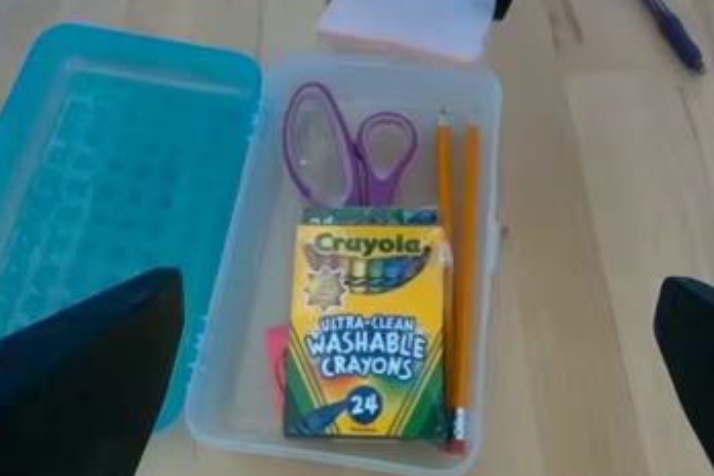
Tell me the sideways distance I'd have to cover to line up with the crayon box at x=362, y=325.
1.0 centimeters to the left.
Determine whether the teal lid at x=81, y=226 is within 13 centimeters of the end-effector fingertips.
1. No
2. Yes
1
How much more forward travel do the fingers need to be level with the crayon box at x=362, y=325?
1. 32.2 centimeters
2. 4.3 centimeters
3. 8.4 centimeters
4. 16.4 centimeters
4
The crayon box at x=362, y=325: does the gripper go up or down in its camera picture to point straight at it?
1. down
2. up
1
